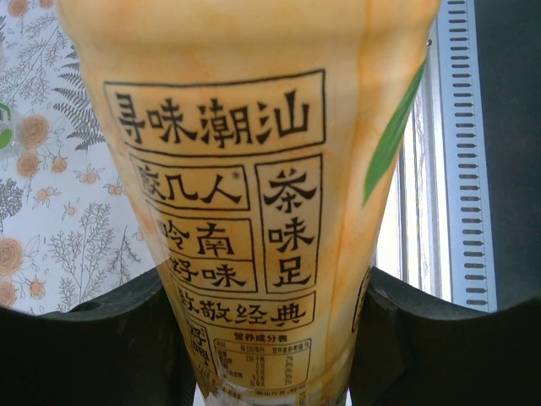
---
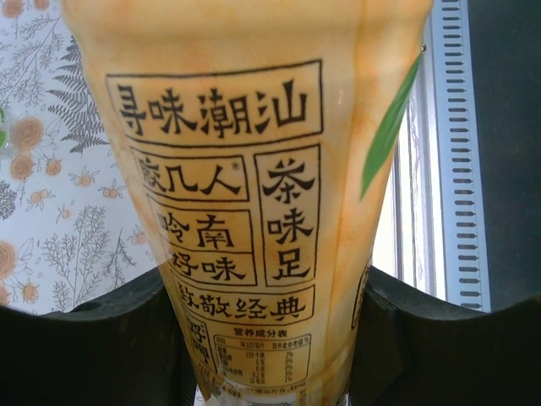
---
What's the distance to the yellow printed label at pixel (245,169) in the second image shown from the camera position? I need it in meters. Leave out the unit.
0.053

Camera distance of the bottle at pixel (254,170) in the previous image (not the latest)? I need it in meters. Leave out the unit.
0.056

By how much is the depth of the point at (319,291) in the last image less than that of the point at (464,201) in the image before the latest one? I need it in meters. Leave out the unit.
0.259

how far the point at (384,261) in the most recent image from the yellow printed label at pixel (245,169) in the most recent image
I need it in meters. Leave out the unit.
0.307

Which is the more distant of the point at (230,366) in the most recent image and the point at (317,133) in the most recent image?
point at (230,366) in the most recent image

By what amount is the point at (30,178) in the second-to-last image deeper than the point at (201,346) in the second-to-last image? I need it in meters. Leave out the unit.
0.290

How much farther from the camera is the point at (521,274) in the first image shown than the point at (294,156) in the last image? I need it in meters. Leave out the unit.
0.260

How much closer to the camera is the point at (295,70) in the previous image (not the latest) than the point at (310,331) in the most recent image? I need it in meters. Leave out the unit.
0.027

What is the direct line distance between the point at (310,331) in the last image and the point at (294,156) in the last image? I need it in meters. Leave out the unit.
0.043

